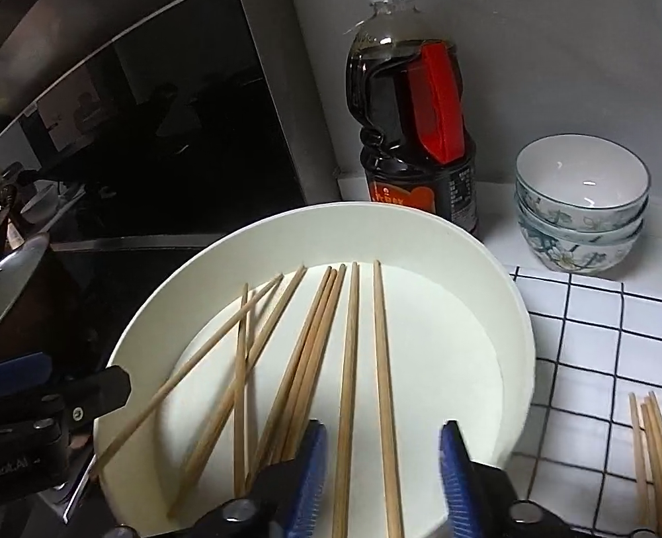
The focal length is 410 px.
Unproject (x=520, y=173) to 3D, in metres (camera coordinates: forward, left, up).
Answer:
(0.297, -0.147, 0.082)

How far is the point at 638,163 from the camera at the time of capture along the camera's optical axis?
25.9 cm

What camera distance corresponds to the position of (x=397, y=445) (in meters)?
0.226

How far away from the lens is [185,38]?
0.332 meters

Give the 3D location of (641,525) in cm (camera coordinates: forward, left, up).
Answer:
(15.3, -18.4, -14.5)

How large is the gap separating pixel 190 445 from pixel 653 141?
0.478m

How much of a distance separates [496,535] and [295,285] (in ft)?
0.999

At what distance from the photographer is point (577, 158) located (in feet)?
0.996

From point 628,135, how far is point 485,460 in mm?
323

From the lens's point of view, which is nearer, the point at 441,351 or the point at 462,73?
the point at 441,351

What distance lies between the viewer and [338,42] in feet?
1.216

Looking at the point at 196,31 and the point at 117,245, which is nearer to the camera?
the point at 196,31

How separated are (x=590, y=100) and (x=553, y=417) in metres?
0.284

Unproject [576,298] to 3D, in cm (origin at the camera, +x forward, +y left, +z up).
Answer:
(28.2, -19.4, -1.7)

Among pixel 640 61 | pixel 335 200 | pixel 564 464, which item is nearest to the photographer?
pixel 564 464

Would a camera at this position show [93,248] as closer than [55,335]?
No

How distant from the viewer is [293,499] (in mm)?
78

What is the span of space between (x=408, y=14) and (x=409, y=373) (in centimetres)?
26.8

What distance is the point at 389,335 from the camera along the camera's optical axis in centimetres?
29.3

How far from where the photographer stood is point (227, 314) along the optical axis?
357 millimetres

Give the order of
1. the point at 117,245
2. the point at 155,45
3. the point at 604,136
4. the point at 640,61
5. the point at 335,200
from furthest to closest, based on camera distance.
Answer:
the point at 117,245 > the point at 335,200 > the point at 155,45 > the point at 604,136 > the point at 640,61

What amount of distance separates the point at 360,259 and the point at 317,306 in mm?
58

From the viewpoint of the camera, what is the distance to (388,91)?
0.946 feet
